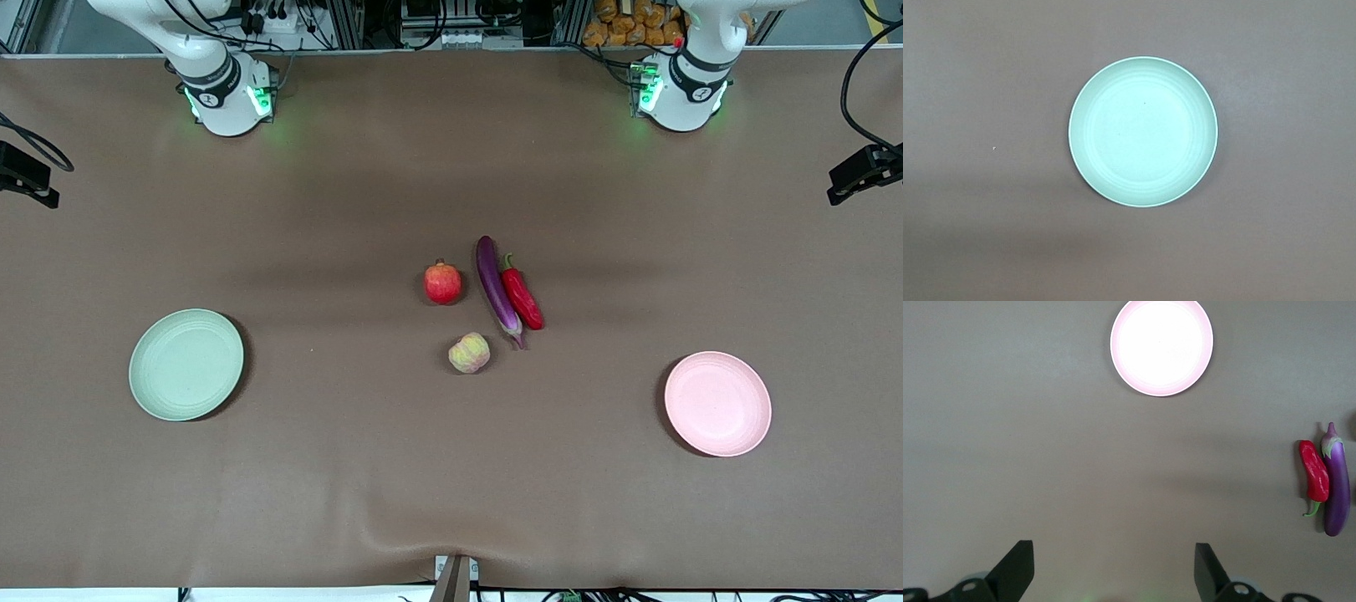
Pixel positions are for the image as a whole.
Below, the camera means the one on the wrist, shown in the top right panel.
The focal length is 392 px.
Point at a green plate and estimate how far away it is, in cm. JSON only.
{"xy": [1143, 131], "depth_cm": 60.5}
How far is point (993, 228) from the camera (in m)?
0.64
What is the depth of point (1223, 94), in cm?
59.4
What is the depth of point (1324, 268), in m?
0.64
